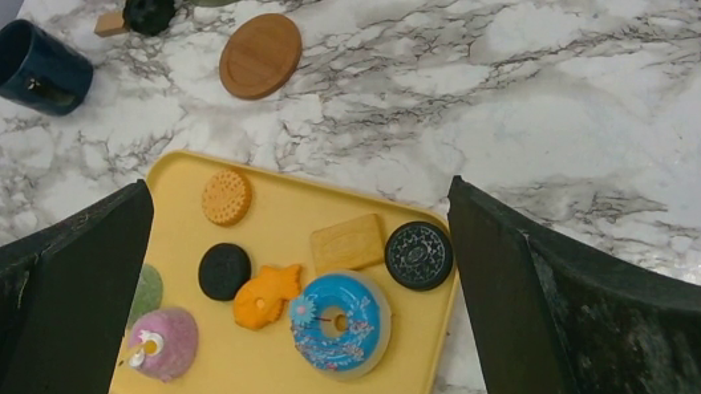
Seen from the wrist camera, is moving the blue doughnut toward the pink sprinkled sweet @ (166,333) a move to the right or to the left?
left
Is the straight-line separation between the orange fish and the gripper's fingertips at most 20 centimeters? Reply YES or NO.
NO
